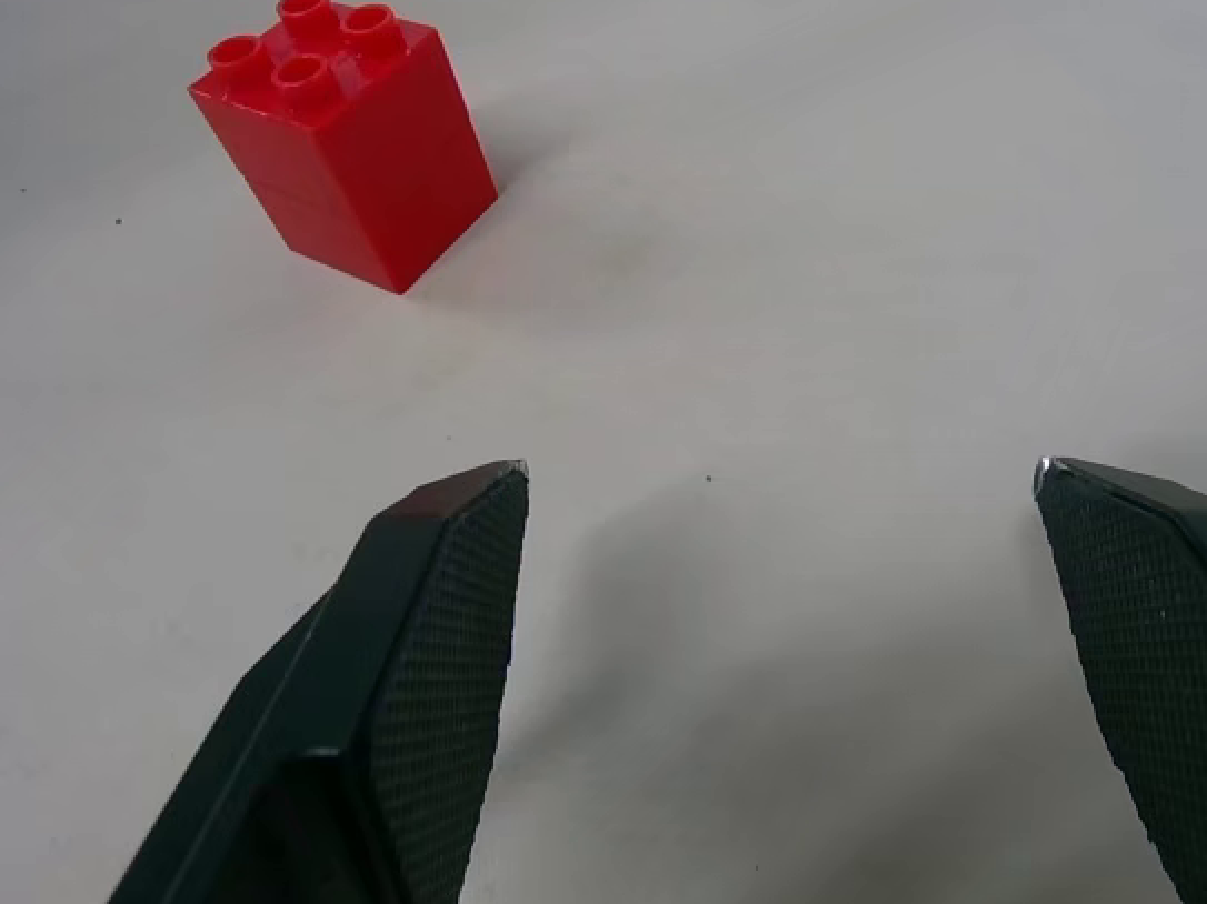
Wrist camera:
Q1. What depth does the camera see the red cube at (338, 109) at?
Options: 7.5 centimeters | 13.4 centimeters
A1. 13.4 centimeters

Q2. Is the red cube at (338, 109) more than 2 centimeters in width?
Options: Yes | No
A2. Yes

